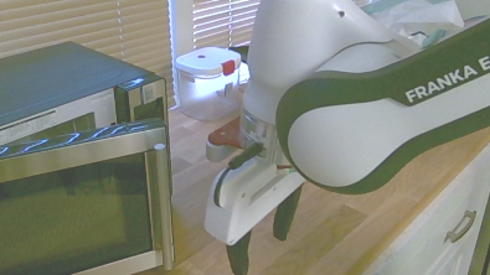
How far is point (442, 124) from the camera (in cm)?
32.8
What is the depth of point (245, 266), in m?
0.579
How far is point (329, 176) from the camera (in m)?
0.370
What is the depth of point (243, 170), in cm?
49.7
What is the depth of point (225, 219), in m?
0.493
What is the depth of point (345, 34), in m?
0.438
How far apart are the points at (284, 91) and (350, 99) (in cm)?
12.2
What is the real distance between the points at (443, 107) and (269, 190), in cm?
24.4
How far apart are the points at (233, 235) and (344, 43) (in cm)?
21.9
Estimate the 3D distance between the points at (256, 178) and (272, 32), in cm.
14.7
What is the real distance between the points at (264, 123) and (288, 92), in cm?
4.4
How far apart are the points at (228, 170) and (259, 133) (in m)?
0.051
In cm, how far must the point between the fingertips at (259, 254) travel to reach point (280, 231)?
4.3
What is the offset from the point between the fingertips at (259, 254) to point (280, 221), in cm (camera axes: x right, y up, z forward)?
2.8, 4.0, 1.2
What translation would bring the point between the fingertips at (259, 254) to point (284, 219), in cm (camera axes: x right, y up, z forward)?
3.2, 4.3, 0.7
